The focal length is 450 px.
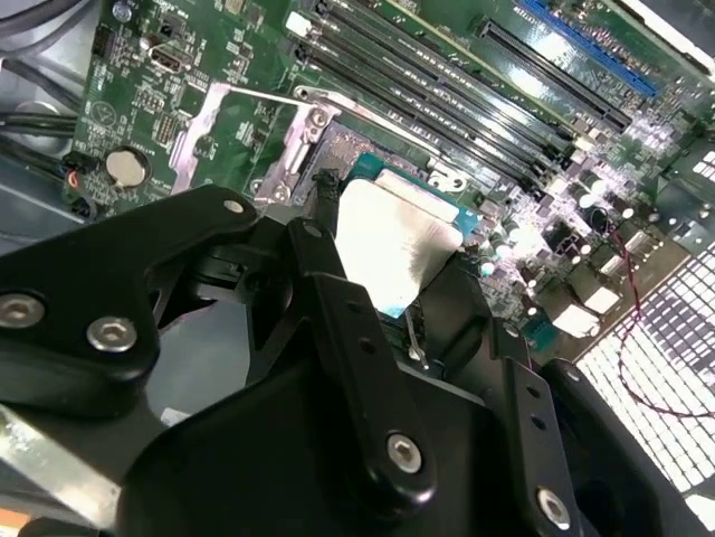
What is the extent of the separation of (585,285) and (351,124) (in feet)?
0.537

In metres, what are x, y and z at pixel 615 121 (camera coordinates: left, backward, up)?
(-0.127, -0.216, 0.071)

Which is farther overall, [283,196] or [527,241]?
[527,241]

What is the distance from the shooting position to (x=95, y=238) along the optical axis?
7.5cm

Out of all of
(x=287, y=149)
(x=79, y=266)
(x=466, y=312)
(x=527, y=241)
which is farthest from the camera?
(x=527, y=241)

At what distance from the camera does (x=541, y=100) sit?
216 millimetres

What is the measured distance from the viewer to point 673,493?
0.277 feet

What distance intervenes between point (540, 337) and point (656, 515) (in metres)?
0.225

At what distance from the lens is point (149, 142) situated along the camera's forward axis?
23.2 centimetres

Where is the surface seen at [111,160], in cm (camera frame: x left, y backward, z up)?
(12.8, -23.0, 5.5)

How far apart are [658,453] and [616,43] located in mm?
181

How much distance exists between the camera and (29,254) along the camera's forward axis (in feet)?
0.216

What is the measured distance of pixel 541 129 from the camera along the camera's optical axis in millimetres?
224

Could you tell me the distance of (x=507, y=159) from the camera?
23.4 centimetres

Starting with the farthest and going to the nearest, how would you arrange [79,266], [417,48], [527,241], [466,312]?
[527,241]
[417,48]
[466,312]
[79,266]

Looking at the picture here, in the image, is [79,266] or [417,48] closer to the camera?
[79,266]

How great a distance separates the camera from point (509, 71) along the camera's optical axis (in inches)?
8.23

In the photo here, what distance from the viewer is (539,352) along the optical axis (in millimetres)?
296

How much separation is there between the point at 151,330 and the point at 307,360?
27mm

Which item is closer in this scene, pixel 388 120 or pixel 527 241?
pixel 388 120

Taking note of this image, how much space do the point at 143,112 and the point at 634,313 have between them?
0.930 feet

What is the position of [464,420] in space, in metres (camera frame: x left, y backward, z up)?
(-0.021, -0.084, -0.029)

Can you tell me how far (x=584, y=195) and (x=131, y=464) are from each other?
0.247 meters
